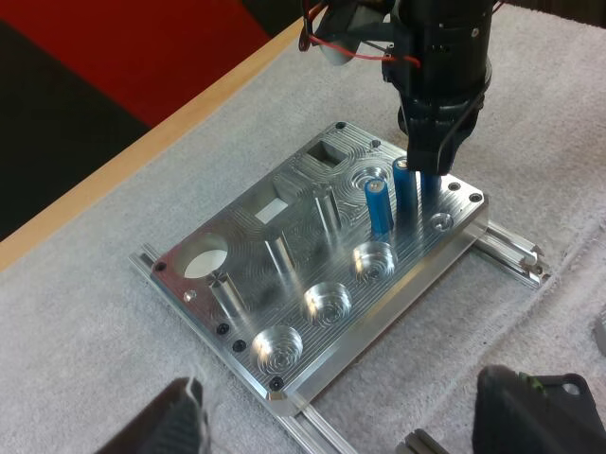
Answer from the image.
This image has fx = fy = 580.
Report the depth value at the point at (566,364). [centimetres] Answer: 42 cm
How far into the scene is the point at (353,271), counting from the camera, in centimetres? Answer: 45 cm
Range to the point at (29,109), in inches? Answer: 35 in
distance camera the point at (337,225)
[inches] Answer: 19 in
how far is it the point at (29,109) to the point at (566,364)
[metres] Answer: 0.82 m
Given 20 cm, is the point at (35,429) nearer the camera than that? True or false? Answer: false
